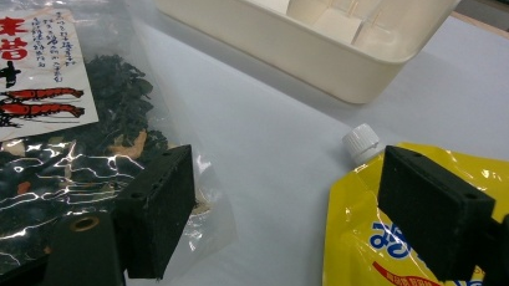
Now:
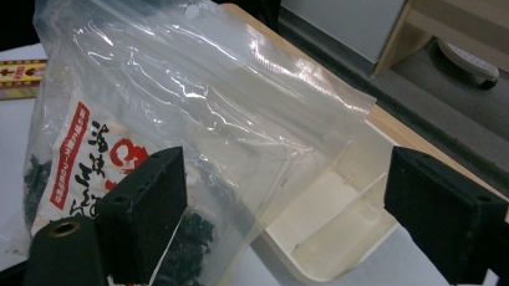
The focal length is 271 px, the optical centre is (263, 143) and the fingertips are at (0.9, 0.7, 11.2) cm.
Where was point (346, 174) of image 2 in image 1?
[348, 2]
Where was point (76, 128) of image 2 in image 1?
out of view
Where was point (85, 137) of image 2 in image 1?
out of view
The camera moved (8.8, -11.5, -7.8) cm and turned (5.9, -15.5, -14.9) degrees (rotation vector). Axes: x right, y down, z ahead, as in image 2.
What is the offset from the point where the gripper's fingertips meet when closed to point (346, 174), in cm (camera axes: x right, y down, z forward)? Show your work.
Same point in image 1: (348, 2)
Lens distortion: small
Corrected for the turn = (348, 2) rotated by (-5.9, 15.5, 14.9) degrees = (467, 56)
Disparity in x = 467 - 346 = 121 px
Pixels from centre = 467 - 263 = 204 px
Depth = (focal length * move right - pixels from centre * move ahead) / disparity = (271 * 8.8 - 204 * (-7.8)) / 121 = (2384.8 - (-1591.2)) / 121 = 3976 / 121 = 32.9 cm
Right of the camera = (x - centre x) * depth / focal length = (346 - 263) * 32.9 / 271 = 10.1 cm
Down from the camera = (y - centre y) * depth / focal length = (174 - 143) * 32.9 / 271 = 3.8 cm
Offset = (right, down, depth) - fingertips = (10.1, 3.8, 32.9) - (0.9, 0.7, 11.2) = (9.2, 3.1, 21.7) cm
Would the fingertips close on that exact spot? no
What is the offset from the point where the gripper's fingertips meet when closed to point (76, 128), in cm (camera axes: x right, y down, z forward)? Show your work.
Same point in image 1: out of view, so can't triangulate
Estimated depth ≈ 16.6 cm
Right of the camera = (x - centre x) * depth / focal length = (76 - 263) * 16.6 / 271 = -11.5 cm
Down from the camera = (y - centre y) * depth / focal length = (128 - 143) * 16.6 / 271 = -0.9 cm
Offset = (right, down, depth) - fingertips = (-11.5, -0.9, 16.6) - (0.9, 0.7, 11.2) = (-12.4, -1.6, 5.4) cm
Would the fingertips close on that exact spot? no
